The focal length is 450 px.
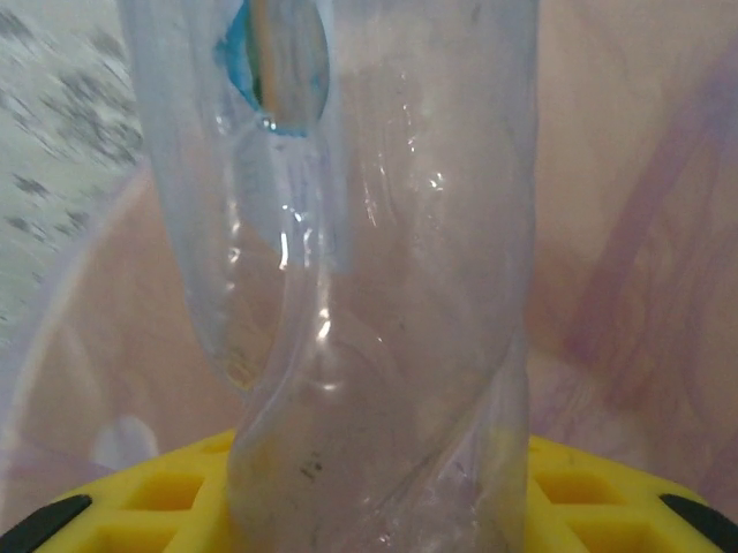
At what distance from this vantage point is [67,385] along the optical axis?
0.137 m

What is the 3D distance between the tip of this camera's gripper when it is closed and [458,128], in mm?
100

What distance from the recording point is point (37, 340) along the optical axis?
132 mm

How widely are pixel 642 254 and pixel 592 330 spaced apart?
91 millimetres

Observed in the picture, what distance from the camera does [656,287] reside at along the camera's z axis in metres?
0.224

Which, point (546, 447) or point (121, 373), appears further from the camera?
point (121, 373)

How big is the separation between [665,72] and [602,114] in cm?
2.9

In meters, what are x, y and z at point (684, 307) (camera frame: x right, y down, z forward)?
(0.151, 0.014, 0.214)

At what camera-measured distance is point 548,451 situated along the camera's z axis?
0.250 ft

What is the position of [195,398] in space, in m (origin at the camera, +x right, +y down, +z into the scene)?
(-0.073, 0.050, 0.186)

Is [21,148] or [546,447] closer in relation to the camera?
[546,447]

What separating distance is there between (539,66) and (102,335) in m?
0.193

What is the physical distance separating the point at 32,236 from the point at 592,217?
31.0 centimetres

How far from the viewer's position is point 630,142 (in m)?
0.188

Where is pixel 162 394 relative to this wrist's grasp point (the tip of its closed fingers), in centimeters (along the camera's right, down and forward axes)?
(-8.1, 1.0, 7.8)

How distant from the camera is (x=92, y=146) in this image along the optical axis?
0.213 metres

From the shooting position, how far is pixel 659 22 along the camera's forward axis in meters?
0.146

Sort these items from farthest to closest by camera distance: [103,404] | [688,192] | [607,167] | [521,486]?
[607,167], [688,192], [103,404], [521,486]

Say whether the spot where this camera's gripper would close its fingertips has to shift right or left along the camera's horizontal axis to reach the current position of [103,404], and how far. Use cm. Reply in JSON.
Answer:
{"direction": "left", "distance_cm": 8.9}

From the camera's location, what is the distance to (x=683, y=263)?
20.3 cm

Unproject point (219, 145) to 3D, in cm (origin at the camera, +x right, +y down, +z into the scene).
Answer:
(-4.2, -3.7, 12.5)

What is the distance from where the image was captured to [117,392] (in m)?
0.153

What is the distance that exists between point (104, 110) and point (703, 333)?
295 millimetres

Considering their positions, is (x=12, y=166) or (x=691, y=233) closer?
(x=691, y=233)

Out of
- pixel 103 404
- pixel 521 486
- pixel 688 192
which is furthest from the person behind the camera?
pixel 688 192

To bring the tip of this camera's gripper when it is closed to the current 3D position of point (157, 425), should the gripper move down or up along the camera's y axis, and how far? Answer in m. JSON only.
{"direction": "down", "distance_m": 0.020}

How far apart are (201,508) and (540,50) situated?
0.620 feet
